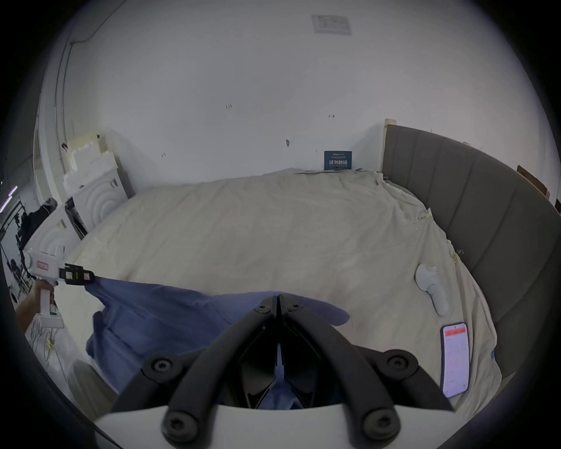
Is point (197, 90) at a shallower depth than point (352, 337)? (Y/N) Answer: N
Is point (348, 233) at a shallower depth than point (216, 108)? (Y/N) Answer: Y
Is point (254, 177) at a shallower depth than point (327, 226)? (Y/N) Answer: N
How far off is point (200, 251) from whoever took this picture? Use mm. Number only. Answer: 463
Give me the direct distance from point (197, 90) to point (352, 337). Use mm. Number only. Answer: 1367
